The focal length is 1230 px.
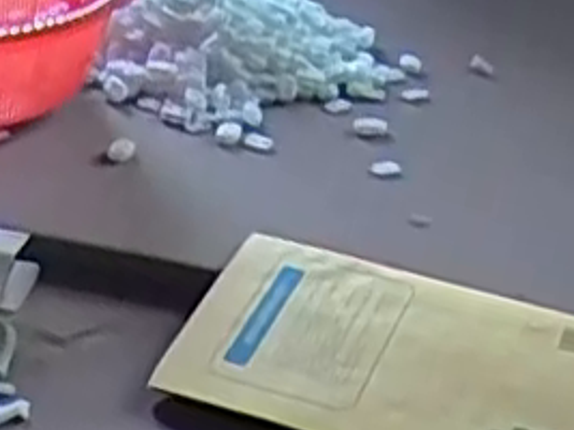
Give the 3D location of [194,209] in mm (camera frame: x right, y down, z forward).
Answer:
(-61, -3, 808)

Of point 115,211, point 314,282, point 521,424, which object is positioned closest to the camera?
point 521,424

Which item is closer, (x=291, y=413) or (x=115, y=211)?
(x=291, y=413)

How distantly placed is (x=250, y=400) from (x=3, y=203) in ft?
1.00

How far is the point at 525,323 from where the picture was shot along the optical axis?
0.65 metres

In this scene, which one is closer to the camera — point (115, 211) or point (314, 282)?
point (314, 282)

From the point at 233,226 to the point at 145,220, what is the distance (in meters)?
0.06

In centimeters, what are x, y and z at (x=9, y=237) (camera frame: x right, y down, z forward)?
(-15.3, 1.2, 67.4)

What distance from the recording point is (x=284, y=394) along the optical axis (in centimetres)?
60.1

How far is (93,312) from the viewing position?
682mm

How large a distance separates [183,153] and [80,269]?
0.518ft

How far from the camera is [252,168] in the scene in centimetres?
82.1

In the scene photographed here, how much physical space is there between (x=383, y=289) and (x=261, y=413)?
11.7 centimetres

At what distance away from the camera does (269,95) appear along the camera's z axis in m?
0.90

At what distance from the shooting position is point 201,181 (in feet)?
2.69

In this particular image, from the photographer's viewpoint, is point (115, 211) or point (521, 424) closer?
point (521, 424)

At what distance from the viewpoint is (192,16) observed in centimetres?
95.0

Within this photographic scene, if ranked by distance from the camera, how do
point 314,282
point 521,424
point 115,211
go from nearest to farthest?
point 521,424 → point 314,282 → point 115,211

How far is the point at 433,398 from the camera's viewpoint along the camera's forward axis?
1.984 ft

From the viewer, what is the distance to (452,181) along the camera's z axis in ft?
2.86

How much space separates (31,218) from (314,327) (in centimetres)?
27.0

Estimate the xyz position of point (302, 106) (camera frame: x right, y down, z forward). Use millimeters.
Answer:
(11, -77, 893)

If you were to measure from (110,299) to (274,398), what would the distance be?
13.9cm
